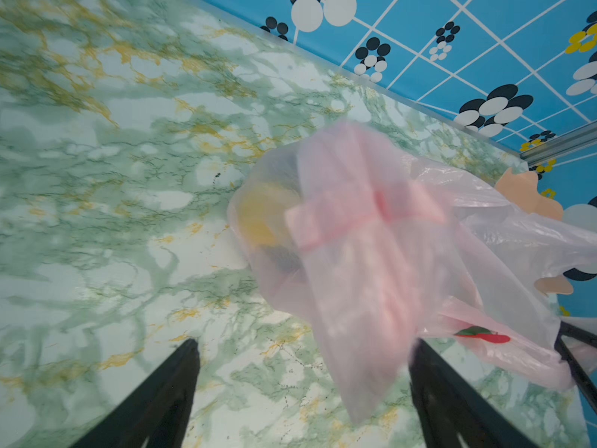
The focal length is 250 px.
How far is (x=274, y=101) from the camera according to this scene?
0.396 m

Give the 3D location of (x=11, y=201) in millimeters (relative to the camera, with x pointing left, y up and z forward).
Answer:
(285, 21, 251)

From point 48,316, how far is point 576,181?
1028 millimetres

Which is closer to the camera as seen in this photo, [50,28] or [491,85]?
[50,28]

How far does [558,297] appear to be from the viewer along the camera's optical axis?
622 mm

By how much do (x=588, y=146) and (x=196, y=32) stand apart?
2.988 feet

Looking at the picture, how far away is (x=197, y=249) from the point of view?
1.014 feet

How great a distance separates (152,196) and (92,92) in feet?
0.453

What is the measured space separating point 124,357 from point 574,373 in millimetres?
424

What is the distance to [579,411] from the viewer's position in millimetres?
526

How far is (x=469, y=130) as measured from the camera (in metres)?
0.641

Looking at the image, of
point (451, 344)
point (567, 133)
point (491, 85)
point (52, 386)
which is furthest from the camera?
point (567, 133)

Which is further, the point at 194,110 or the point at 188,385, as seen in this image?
the point at 194,110

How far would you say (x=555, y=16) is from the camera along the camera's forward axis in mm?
384

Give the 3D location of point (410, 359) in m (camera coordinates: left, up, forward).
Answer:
(-0.041, -0.045, 0.092)

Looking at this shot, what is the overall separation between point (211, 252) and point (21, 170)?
0.669 feet

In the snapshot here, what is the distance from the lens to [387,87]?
53.7 centimetres

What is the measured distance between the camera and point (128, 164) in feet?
0.975

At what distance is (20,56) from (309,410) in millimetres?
512

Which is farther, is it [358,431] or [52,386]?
[358,431]

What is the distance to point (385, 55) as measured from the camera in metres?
0.471

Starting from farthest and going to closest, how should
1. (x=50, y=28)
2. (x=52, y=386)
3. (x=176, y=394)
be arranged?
(x=50, y=28) → (x=52, y=386) → (x=176, y=394)

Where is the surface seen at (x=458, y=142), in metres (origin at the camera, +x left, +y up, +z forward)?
(-0.369, 0.177, 0.567)
